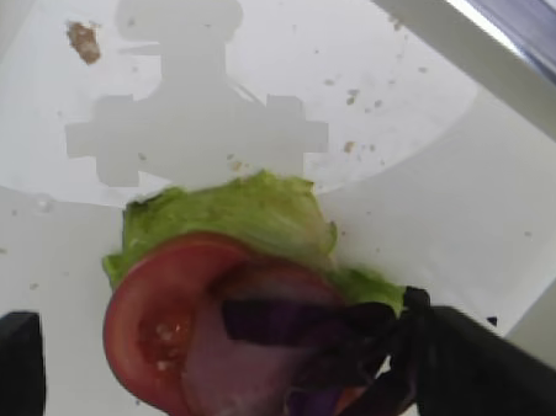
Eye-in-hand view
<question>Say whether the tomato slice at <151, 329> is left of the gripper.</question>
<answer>yes</answer>
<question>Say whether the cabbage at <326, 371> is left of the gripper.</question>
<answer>no</answer>
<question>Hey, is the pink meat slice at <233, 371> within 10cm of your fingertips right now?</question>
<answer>yes</answer>
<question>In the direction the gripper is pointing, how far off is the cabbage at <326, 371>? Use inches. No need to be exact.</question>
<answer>Close to 2in.</answer>
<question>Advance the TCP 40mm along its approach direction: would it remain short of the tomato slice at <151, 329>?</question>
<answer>yes</answer>
